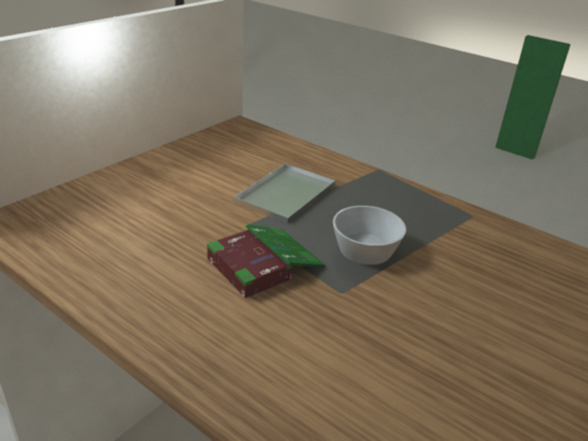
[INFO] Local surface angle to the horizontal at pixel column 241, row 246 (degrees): 0°
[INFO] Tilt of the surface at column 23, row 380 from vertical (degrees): 0°
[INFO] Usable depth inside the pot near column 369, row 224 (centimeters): 5.0 cm
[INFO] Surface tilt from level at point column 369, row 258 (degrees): 70°
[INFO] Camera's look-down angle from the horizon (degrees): 33°
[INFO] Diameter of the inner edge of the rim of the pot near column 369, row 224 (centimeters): 12.3 cm
